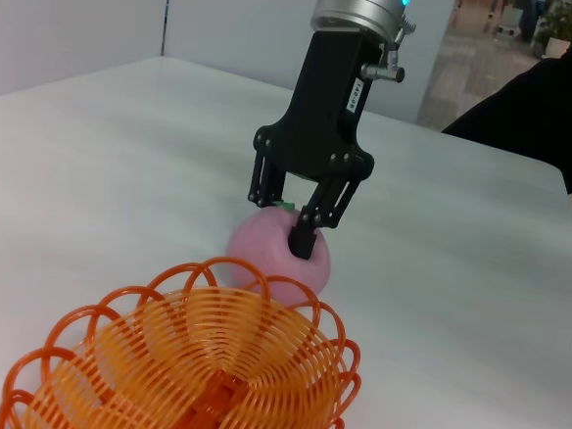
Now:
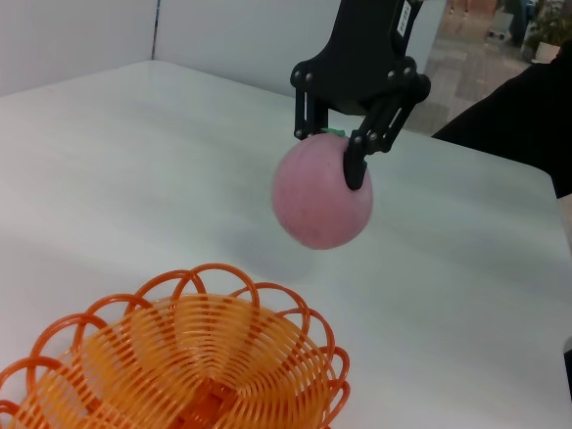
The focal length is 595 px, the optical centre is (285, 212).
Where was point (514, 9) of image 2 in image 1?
[524, 4]
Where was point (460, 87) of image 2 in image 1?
[469, 83]
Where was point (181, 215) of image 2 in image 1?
[189, 211]
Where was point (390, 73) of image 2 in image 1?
moved
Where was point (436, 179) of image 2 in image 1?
[445, 175]
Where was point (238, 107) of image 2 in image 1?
[246, 103]
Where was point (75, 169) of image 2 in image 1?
[84, 165]
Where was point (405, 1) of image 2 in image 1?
moved
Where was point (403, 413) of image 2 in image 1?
[411, 409]
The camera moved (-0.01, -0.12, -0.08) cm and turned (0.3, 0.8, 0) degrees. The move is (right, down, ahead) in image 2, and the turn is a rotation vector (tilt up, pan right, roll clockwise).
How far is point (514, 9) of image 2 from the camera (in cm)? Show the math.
Same point in image 1: (524, 4)
Lens distortion: small
Corrected for the turn = (524, 4) rotated by (-0.3, -0.8, 0) degrees = (514, 9)
Parallax in x = 514 − 514 = 0 px, too small to triangulate
Depth ≈ 346.5 cm
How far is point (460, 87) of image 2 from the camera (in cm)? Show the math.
Same point in image 1: (469, 83)
Lens distortion: small
Corrected for the turn = (469, 83) rotated by (-0.3, -0.8, 0) degrees = (460, 87)
Parallax in x = 460 − 460 = 0 px, too small to triangulate
Depth ≈ 289.7 cm
